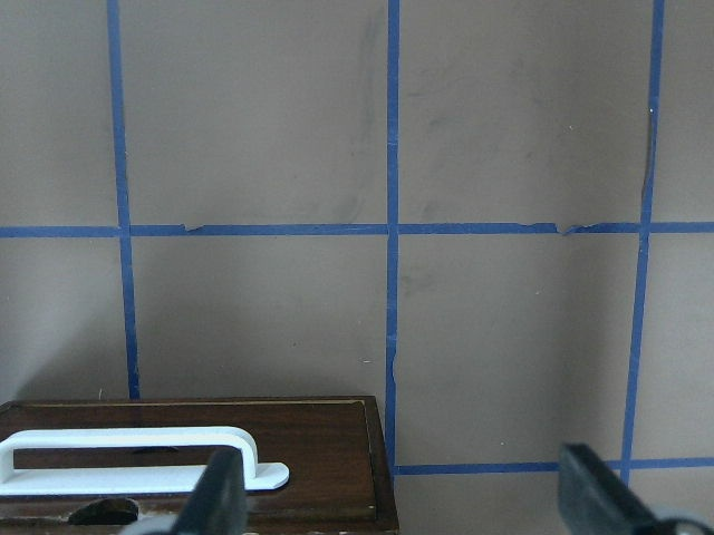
1. How far is it, along the gripper's heading, from the fingertips to the handle, in mm? A rough figure will do. Say it as you would aloud.
One hundred sixty-eight millimetres
2. Vertical misalignment, gripper frame, to the handle: how much and which way, in mm? A rough figure will do. Say it as you would aloud.
Ninety-three millimetres down
